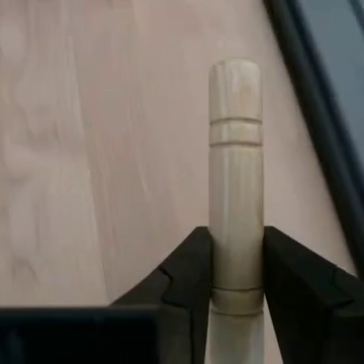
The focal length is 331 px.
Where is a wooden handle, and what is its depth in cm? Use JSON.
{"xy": [236, 265], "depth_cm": 9.2}
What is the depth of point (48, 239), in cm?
18.4
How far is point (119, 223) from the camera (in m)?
0.196
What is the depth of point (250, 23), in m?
0.272
